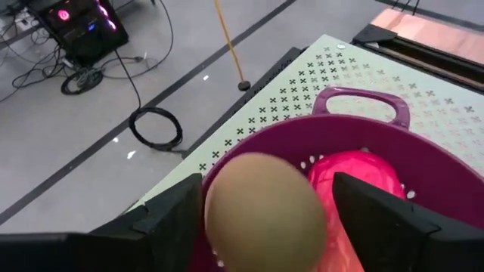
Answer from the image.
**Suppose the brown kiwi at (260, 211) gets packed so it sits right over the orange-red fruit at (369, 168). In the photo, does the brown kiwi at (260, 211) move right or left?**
right

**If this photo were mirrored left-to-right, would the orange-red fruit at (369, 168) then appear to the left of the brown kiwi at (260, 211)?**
yes

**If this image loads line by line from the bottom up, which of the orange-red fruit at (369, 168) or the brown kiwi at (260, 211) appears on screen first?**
the brown kiwi

